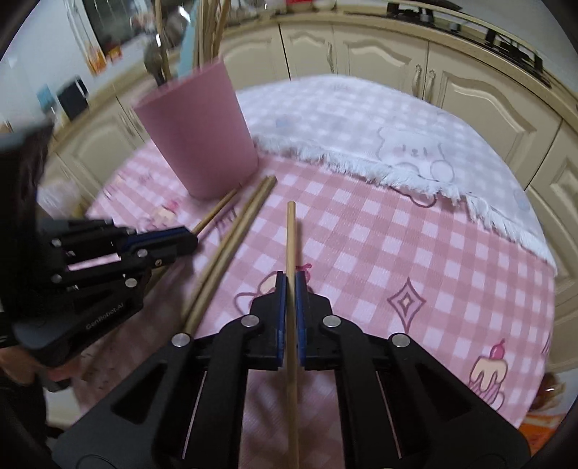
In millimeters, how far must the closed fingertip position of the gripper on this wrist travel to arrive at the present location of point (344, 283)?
34

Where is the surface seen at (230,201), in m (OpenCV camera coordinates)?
(-0.054, -0.019, 0.192)

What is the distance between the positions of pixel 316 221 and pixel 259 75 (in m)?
1.164

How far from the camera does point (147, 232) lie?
142 mm

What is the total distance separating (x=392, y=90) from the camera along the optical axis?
0.859 feet

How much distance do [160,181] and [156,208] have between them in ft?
0.148

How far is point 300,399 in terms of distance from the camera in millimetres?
98

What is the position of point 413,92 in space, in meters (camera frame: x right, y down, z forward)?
(0.383, -0.409, 0.536)

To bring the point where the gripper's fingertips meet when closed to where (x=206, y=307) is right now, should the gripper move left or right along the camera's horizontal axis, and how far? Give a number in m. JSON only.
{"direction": "left", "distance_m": 0.060}

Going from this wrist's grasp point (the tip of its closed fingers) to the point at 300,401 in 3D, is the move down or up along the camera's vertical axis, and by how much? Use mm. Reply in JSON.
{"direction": "down", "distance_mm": 67}

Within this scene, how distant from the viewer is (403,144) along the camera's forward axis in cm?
19.1

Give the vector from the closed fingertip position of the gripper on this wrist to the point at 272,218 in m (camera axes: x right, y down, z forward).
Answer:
(-0.016, -0.040, 0.044)

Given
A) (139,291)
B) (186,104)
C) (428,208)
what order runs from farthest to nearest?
(428,208) → (186,104) → (139,291)

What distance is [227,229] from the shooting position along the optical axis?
176 mm

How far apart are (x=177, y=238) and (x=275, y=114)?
0.199 m

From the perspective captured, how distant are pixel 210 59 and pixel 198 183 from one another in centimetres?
11.1

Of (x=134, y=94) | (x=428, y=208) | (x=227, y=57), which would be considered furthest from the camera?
(x=227, y=57)

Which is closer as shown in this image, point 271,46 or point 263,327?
point 263,327

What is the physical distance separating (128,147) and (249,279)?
1.146 metres

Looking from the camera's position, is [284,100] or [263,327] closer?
[263,327]

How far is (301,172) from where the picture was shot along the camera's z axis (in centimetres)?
19.6

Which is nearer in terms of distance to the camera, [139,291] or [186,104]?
[139,291]

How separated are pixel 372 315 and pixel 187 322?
0.403 ft

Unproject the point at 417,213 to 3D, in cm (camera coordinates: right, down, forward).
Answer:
(9.7, -0.7, 15.2)

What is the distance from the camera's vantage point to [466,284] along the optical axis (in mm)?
113

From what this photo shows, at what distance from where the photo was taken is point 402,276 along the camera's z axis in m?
0.129

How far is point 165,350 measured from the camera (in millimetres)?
59
